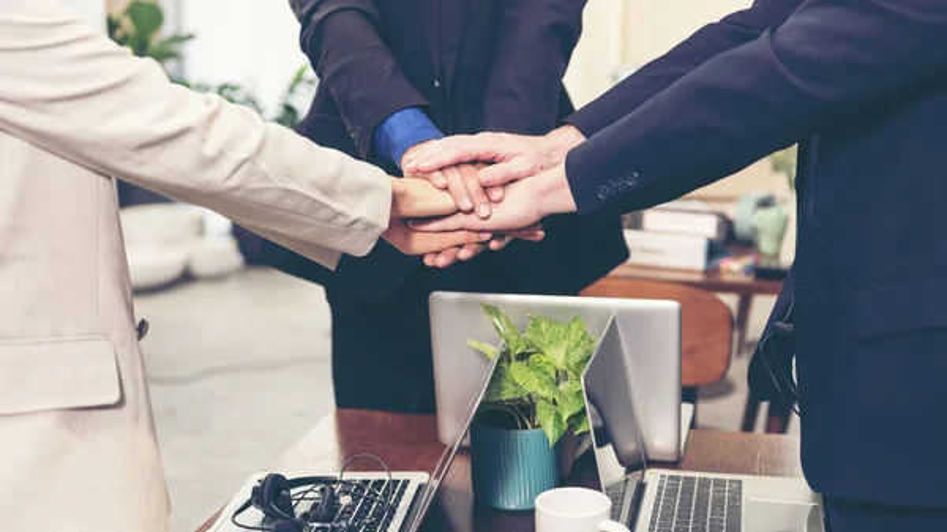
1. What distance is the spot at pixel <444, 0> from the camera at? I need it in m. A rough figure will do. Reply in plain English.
It's roughly 2.3 metres from the lens.
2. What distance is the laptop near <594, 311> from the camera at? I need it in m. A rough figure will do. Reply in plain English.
It's roughly 1.9 metres from the lens.
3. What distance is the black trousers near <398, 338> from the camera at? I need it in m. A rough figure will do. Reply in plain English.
It's roughly 2.4 metres from the lens.
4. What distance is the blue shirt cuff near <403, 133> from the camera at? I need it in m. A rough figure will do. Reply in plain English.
It's roughly 2.2 metres from the lens.
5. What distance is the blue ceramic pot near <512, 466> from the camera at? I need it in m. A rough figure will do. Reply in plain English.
It's roughly 1.9 metres from the lens.
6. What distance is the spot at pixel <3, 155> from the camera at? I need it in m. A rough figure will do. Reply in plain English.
It's roughly 1.6 metres from the lens.
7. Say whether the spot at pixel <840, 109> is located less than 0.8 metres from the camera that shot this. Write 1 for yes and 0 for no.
0
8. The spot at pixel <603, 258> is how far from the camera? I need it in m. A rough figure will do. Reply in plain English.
Roughly 2.3 metres.
